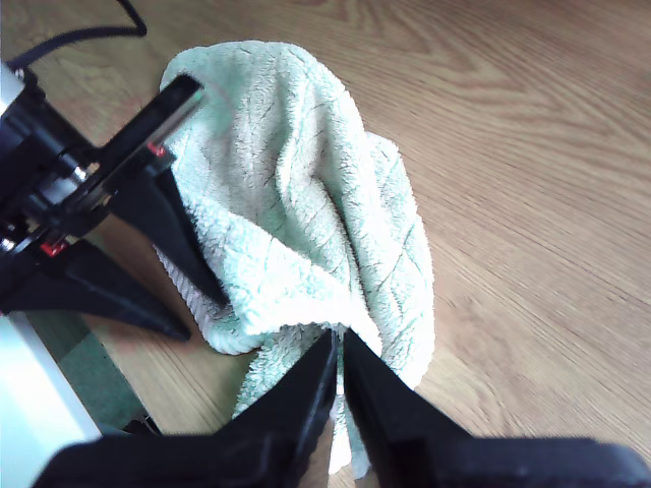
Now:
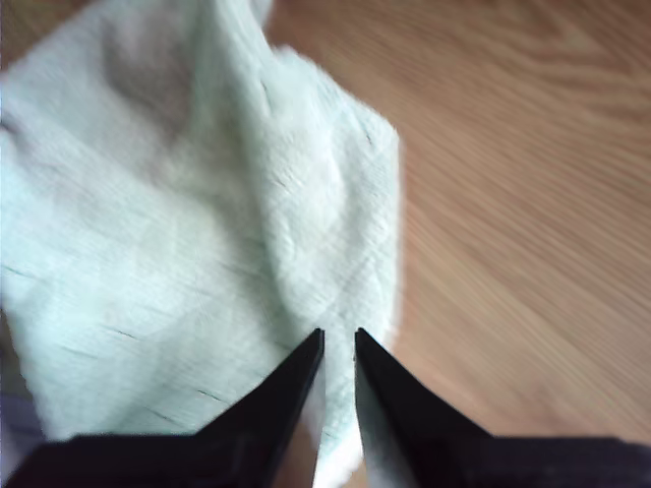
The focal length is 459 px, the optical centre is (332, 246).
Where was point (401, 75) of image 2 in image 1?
[365, 103]
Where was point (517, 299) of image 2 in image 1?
[450, 245]
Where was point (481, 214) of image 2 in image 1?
[424, 191]
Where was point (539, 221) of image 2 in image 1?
[464, 193]
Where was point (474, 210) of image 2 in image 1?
[419, 190]
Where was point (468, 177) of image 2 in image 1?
[414, 168]
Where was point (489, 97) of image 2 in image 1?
[428, 114]
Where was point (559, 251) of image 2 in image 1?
[478, 212]
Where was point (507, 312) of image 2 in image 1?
[443, 254]
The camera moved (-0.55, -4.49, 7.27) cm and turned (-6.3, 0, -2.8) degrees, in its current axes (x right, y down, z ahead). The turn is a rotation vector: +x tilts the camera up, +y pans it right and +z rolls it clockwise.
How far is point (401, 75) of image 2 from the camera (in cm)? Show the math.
Same point in image 1: (365, 103)
Lens distortion: small
Without the rotation = (365, 103) rotated by (6.3, 0, 2.8) degrees = (375, 47)
Shift in y = 47 - 75 = -28 px
Pixels from centre = 47 - 246 = -199 px
Depth = (focal length * move down - pixels from centre * move ahead) / shift = (459 * (-4.49) - (-199) * 7.27) / (-28) = (-2060.91 - (-1446.73)) / (-28) = -614.18 / (-28) = 21.9 cm
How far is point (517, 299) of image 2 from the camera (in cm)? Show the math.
Same point in image 1: (450, 245)
Lens distortion: small
Without the rotation = (450, 245) rotated by (6.3, 0, 2.8) degrees = (452, 200)
Shift in y = 200 - 299 = -99 px
Pixels from centre = 200 - 246 = -46 px
Depth = (focal length * move down - pixels from centre * move ahead) / shift = (459 * (-4.49) - (-46) * 7.27) / (-99) = (-2060.91 - (-334.42)) / (-99) = -1726.49 / (-99) = 17.4 cm
